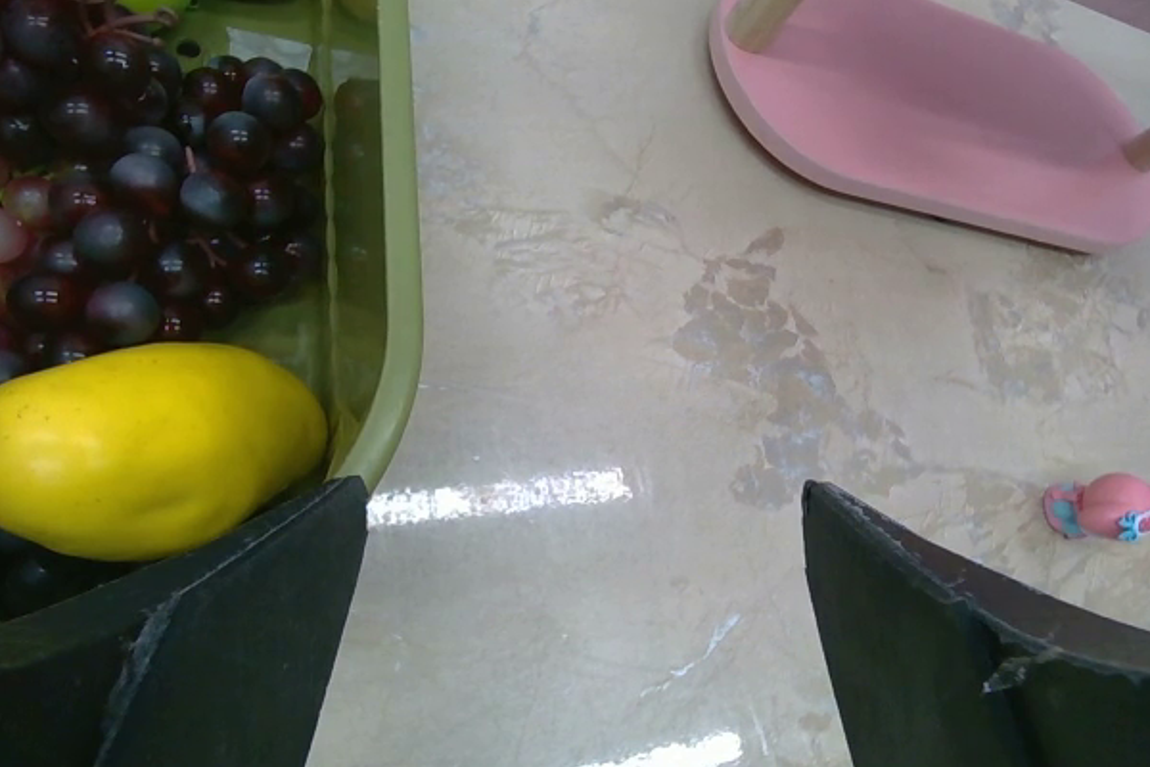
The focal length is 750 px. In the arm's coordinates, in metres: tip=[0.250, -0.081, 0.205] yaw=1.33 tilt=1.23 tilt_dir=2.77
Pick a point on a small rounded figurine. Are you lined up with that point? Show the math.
Small rounded figurine: at (1118, 507)
Going straight down, the gripper lands at: (435, 580)
Gap right in the picture ≈ 0.374 m
Gap up in the picture ≈ 0.048 m
Picture right, in the arm's axes = (cos(yaw), sin(yaw)) = (cos(1.33), sin(1.33)) = (0.238, 0.971)
Picture up, in the arm's axes = (-sin(yaw), cos(yaw)) = (-0.971, 0.238)
Move = gap right × picture right + gap up × picture up = 0.374 × (0.238, 0.971) + 0.048 × (-0.971, 0.238) = (0.042, 0.375) m
Target = tip + move = (0.250, -0.081) + (0.042, 0.375) = (0.292, 0.294) m
Distance to move = √(0.042² + 0.375²) = 0.377 m
Lined up (within 0.02 m)? 0.377 ≥ 0.02, so no
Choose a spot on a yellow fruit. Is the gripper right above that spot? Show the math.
Yellow fruit: at (135, 451)
Going straight down, the gripper lands at: (435, 580)
Gap right in the picture ≈ -0.096 m
Gap up in the picture ≈ 0.020 m
Picture right, in the arm's axes = (cos(yaw), sin(yaw)) = (cos(1.33), sin(1.33)) = (0.238, 0.971)
Picture up, in the arm's axes = (-sin(yaw), cos(yaw)) = (-0.971, 0.238)
Move = gap right × picture right + gap up × picture up = -0.096 × (0.238, 0.971) + 0.020 × (-0.971, 0.238) = (-0.042, -0.088) m
Target = tip + move = (0.250, -0.081) + (-0.042, -0.088) = (0.208, -0.169) m
Distance to move = √((-0.042)² + (-0.088)²) = 0.098 m
Lined up (within 0.02 m)? 0.098 ≥ 0.02, so no
